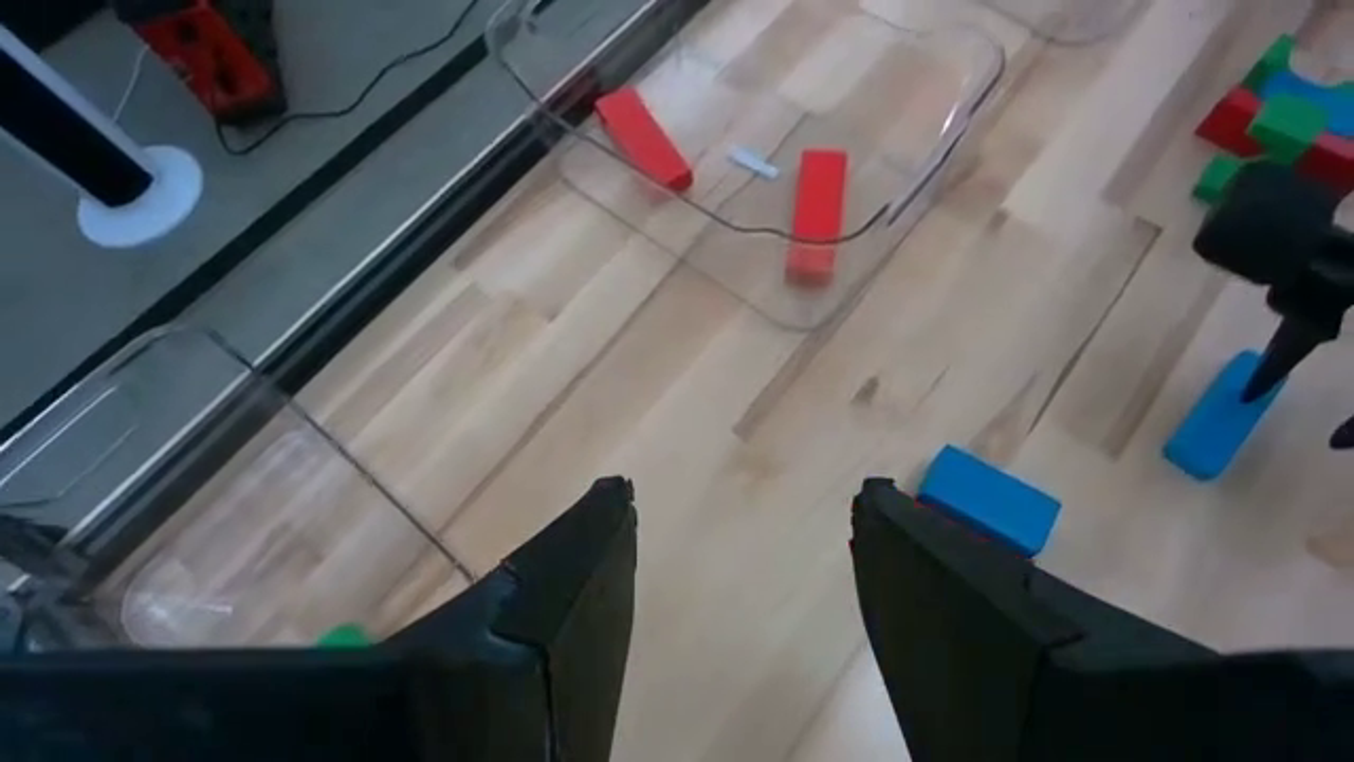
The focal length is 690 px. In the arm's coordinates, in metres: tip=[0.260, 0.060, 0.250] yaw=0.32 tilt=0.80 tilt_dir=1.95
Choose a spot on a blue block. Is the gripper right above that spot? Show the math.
Blue block: at (980, 496)
Going straight down, the gripper lands at: (734, 651)
Error right in the image ~ 0.120 m
Error up in the image ~ 0.068 m
Image right, in the arm's axes = (cos(yaw), sin(yaw)) = (cos(0.32), sin(0.32)) = (0.949, 0.315)
Image up, in the arm's axes = (-sin(yaw), cos(yaw)) = (-0.315, 0.949)
Move = error right * image right + error up * image up = 0.120 * (0.949, 0.315) + 0.068 * (-0.315, 0.949) = (0.092, 0.102) m
Goal = tip + move = (0.260, 0.060) + (0.092, 0.102) = (0.352, 0.162) m
Distance to move = sqrt(0.092**2 + 0.102**2) = 0.137 m
Lined up (within 0.02 m)? 0.137 >= 0.02, so no
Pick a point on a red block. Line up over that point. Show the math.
Red block: at (637, 134)
Going straight down, the gripper lands at: (734, 651)
Error right in the image ~ -0.055 m
Error up in the image ~ 0.320 m
Image right, in the arm's axes = (cos(yaw), sin(yaw)) = (cos(0.32), sin(0.32)) = (0.949, 0.315)
Image up, in the arm's axes = (-sin(yaw), cos(yaw)) = (-0.315, 0.949)
Move = error right * image right + error up * image up = -0.055 * (0.949, 0.315) + 0.320 * (-0.315, 0.949) = (-0.153, 0.286) m
Goal = tip + move = (0.260, 0.060) + (-0.153, 0.286) = (0.107, 0.346) m
Distance to move = sqrt((-0.153)**2 + 0.286**2) = 0.324 m
Lined up already (within 0.02 m)? 0.324 >= 0.02, so no
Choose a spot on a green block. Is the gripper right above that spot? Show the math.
Green block: at (1285, 128)
Going straight down, the gripper lands at: (734, 651)
Error right in the image ~ 0.306 m
Error up in the image ~ 0.259 m
Image right, in the arm's axes = (cos(yaw), sin(yaw)) = (cos(0.32), sin(0.32)) = (0.949, 0.315)
Image up, in the arm's axes = (-sin(yaw), cos(yaw)) = (-0.315, 0.949)
Move = error right * image right + error up * image up = 0.306 * (0.949, 0.315) + 0.259 * (-0.315, 0.949) = (0.209, 0.342) m
Goal = tip + move = (0.260, 0.060) + (0.209, 0.342) = (0.469, 0.402) m
Distance to move = sqrt(0.209**2 + 0.342**2) = 0.401 m
Lined up (within 0.02 m)? 0.401 >= 0.02, so no
